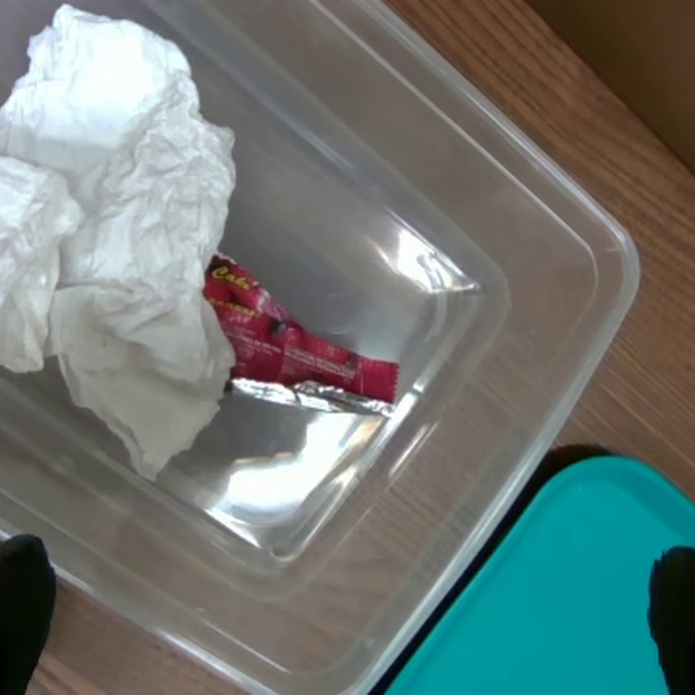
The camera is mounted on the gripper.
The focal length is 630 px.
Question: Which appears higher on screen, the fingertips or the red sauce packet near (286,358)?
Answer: the red sauce packet near (286,358)

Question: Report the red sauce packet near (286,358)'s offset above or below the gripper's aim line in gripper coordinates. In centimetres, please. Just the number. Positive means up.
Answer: -4.3

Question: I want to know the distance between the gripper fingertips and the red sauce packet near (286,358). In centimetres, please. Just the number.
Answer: 16.6

